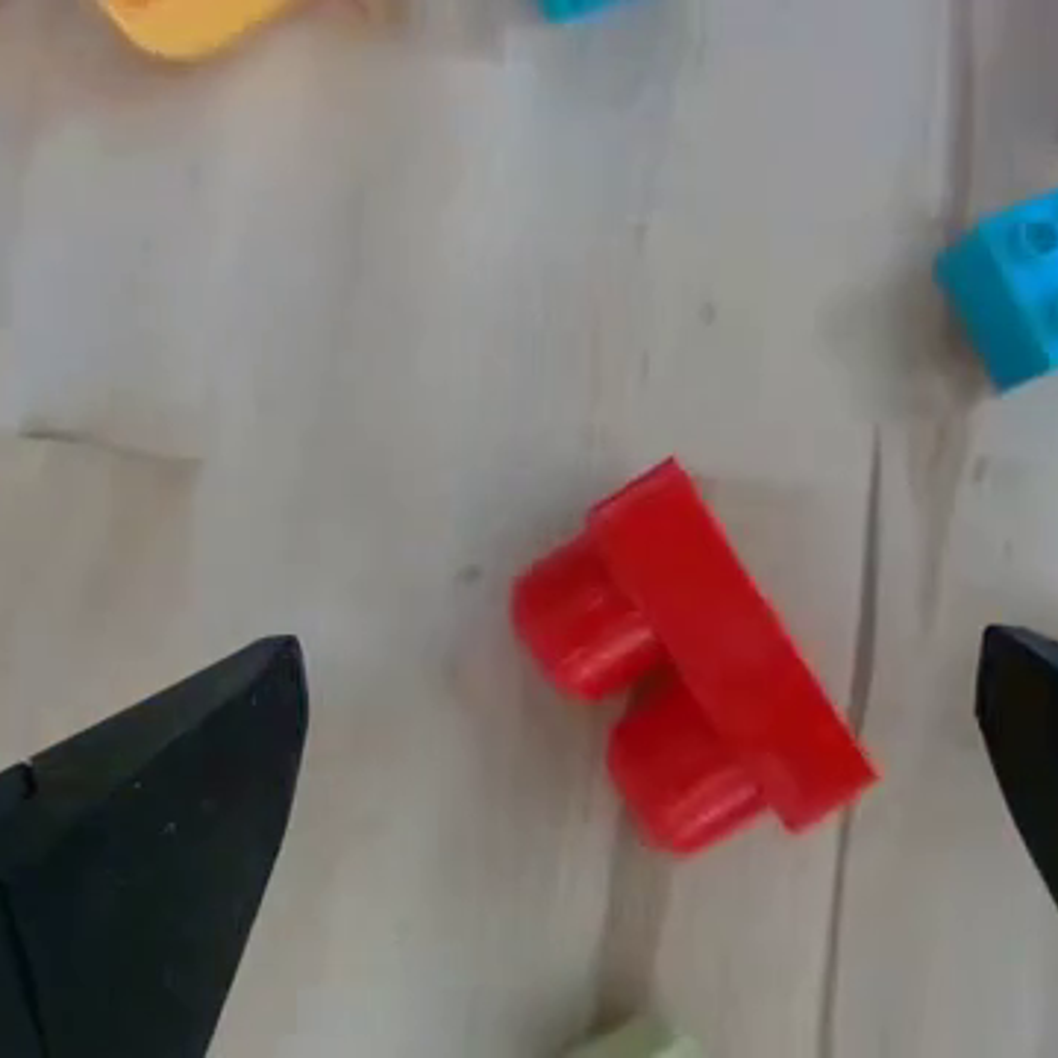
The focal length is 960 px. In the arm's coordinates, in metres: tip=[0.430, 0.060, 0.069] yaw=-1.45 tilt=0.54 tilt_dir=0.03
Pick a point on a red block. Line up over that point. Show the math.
Red block: at (642, 606)
Where the gripper would land: (617, 687)
Offset right in the picture: about 0.003 m
Offset up in the picture: about 0.013 m
Picture right, in the arm's axes = (cos(yaw), sin(yaw)) = (cos(-1.45), sin(-1.45)) = (0.121, -0.993)
Picture up, in the arm's axes = (-sin(yaw), cos(yaw)) = (0.993, 0.121)
Move = offset right * picture right + offset up * picture up = 0.003 * (0.121, -0.993) + 0.013 * (0.993, 0.121) = (0.013, -0.001) m
New position = tip + move = (0.430, 0.060) + (0.013, -0.001) = (0.443, 0.059) m
Distance to move = sqrt(0.013^2 + (-0.001)^2) = 0.013 m
Already lined up (within 0.02 m)? 0.013 < 0.02, so yes
